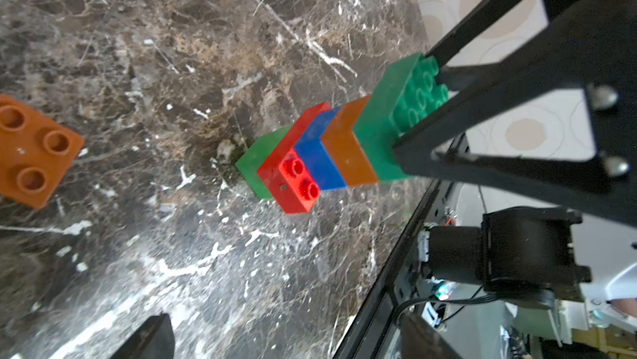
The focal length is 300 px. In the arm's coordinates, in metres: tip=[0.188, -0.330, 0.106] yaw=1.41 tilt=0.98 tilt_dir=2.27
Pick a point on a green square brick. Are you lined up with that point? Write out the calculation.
Green square brick: at (265, 141)
Going straight down, the gripper lands at: (160, 289)
Gap right in the picture ≈ 0.057 m
Gap up in the picture ≈ 0.086 m
Picture right, in the arm's axes = (cos(yaw), sin(yaw)) = (cos(1.41), sin(1.41)) = (0.160, 0.987)
Picture up, in the arm's axes = (-sin(yaw), cos(yaw)) = (-0.987, 0.160)
Move = gap right × picture right + gap up × picture up = 0.057 × (0.160, 0.987) + 0.086 × (-0.987, 0.160) = (-0.076, 0.070) m
Target = tip + move = (0.188, -0.330) + (-0.076, 0.070) = (0.112, -0.260) m
Distance to move = √((-0.076)² + 0.070²) = 0.103 m
Lined up (within 0.02 m)? 0.103 ≥ 0.02, so no
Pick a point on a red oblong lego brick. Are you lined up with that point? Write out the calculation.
Red oblong lego brick: at (283, 172)
Going straight down, the gripper lands at: (160, 289)
Gap right in the picture ≈ 0.036 m
Gap up in the picture ≈ 0.059 m
Picture right, in the arm's axes = (cos(yaw), sin(yaw)) = (cos(1.41), sin(1.41)) = (0.160, 0.987)
Picture up, in the arm's axes = (-sin(yaw), cos(yaw)) = (-0.987, 0.160)
Move = gap right × picture right + gap up × picture up = 0.036 × (0.160, 0.987) + 0.059 × (-0.987, 0.160) = (-0.052, 0.045) m
Target = tip + move = (0.188, -0.330) + (-0.052, 0.045) = (0.136, -0.285) m
Distance to move = √((-0.052)² + 0.045²) = 0.069 m
Lined up (within 0.02 m)? 0.069 ≥ 0.02, so no
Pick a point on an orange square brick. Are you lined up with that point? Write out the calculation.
Orange square brick: at (341, 143)
Going straight down, the gripper lands at: (160, 289)
Gap right in the picture ≈ 0.044 m
Gap up in the picture ≈ 0.068 m
Picture right, in the arm's axes = (cos(yaw), sin(yaw)) = (cos(1.41), sin(1.41)) = (0.160, 0.987)
Picture up, in the arm's axes = (-sin(yaw), cos(yaw)) = (-0.987, 0.160)
Move = gap right × picture right + gap up × picture up = 0.044 × (0.160, 0.987) + 0.068 × (-0.987, 0.160) = (-0.060, 0.054) m
Target = tip + move = (0.188, -0.330) + (-0.060, 0.054) = (0.128, -0.276) m
Distance to move = √((-0.060)² + 0.054²) = 0.081 m
Lined up (within 0.02 m)? 0.081 ≥ 0.02, so no
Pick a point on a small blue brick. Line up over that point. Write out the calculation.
Small blue brick: at (309, 147)
Going straight down, the gripper lands at: (160, 289)
Gap right in the picture ≈ 0.043 m
Gap up in the picture ≈ 0.071 m
Picture right, in the arm's axes = (cos(yaw), sin(yaw)) = (cos(1.41), sin(1.41)) = (0.160, 0.987)
Picture up, in the arm's axes = (-sin(yaw), cos(yaw)) = (-0.987, 0.160)
Move = gap right × picture right + gap up × picture up = 0.043 × (0.160, 0.987) + 0.071 × (-0.987, 0.160) = (-0.063, 0.054) m
Target = tip + move = (0.188, -0.330) + (-0.063, 0.054) = (0.125, -0.276) m
Distance to move = √((-0.063)² + 0.054²) = 0.083 m
Lined up before moving (within 0.02 m)? 0.083 ≥ 0.02, so no
